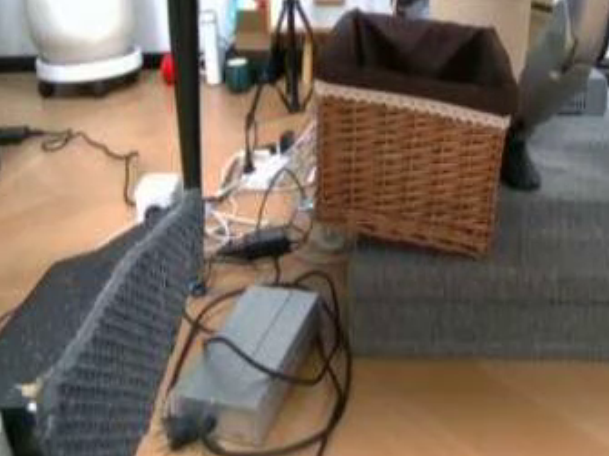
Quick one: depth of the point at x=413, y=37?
About 1.2 m
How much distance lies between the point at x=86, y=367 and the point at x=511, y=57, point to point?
About 1.3 m
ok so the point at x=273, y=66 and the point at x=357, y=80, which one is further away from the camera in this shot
The point at x=273, y=66
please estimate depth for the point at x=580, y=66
About 0.9 m
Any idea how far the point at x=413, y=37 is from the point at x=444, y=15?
About 0.1 m
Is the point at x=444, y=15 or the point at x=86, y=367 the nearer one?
The point at x=86, y=367
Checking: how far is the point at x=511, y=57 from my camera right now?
About 1.2 m
